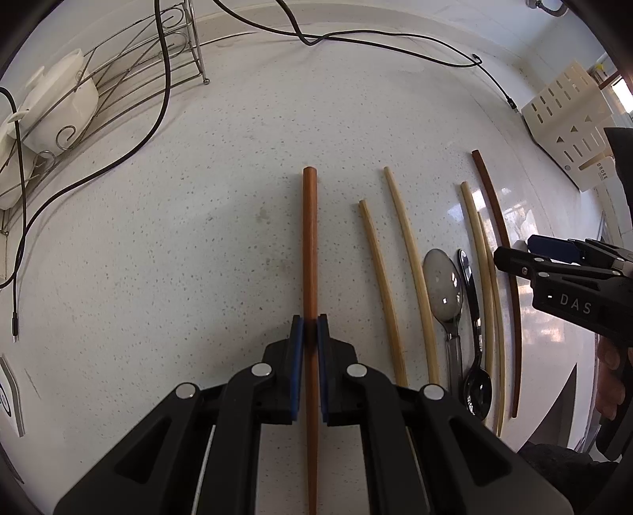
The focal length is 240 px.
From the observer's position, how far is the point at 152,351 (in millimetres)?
117

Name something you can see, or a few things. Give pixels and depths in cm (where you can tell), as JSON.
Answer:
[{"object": "darker brown chopstick", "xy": [500, 221], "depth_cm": 16.2}, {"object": "curly wire rack", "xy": [118, 75]}, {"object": "countertop", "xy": [178, 258], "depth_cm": 12.9}, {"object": "white ceramic lidded pot", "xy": [59, 106]}, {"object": "steel spoon", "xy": [444, 287], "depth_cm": 14.3}, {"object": "glossy dark spoon", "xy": [477, 356], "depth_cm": 13.5}]

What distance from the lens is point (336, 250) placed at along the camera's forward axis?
141mm

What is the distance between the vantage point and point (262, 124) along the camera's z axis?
15.2 centimetres

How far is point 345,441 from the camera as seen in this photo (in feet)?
0.396

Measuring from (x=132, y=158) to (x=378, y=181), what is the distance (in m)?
0.186

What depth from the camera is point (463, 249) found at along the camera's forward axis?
15.4cm

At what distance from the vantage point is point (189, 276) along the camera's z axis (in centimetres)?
12.8

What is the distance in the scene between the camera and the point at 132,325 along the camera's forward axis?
117mm

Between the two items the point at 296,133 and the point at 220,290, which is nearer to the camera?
the point at 220,290

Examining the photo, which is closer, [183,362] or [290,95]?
[183,362]

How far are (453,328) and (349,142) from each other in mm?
147

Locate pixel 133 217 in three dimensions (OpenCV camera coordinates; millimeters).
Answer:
(-120, -32, 129)

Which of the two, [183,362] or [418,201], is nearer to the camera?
[183,362]

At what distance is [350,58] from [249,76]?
10.9cm

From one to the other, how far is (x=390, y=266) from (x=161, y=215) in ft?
0.486

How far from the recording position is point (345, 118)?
6.36 inches

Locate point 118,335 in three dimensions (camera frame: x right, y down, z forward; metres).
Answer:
(-0.125, 0.045, 0.114)
